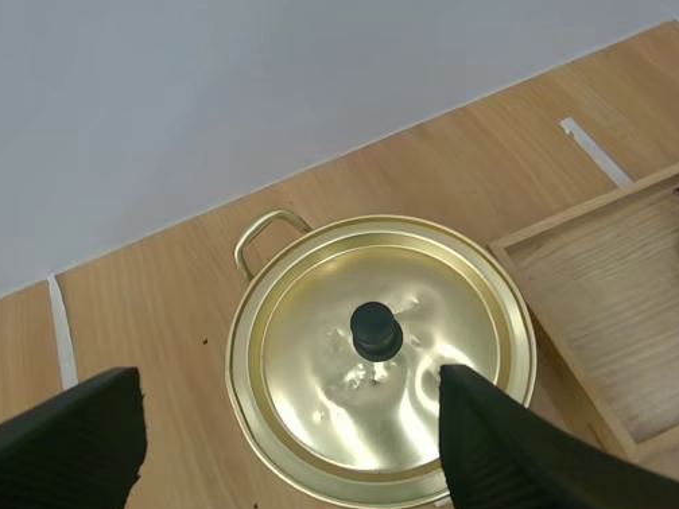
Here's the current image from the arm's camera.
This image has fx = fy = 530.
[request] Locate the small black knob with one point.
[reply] (376, 329)
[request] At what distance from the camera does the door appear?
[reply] I can't see the door here.
